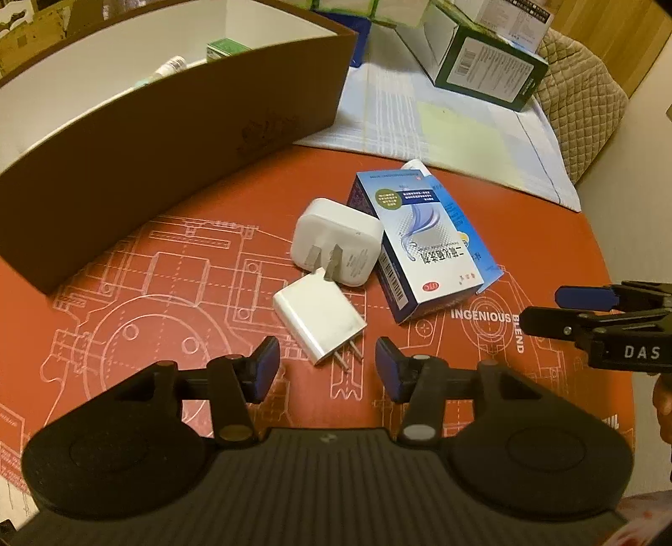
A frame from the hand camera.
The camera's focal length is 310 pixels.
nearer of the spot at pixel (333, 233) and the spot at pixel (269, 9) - The spot at pixel (333, 233)
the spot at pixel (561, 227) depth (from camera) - 34 cm
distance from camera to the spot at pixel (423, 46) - 45 cm
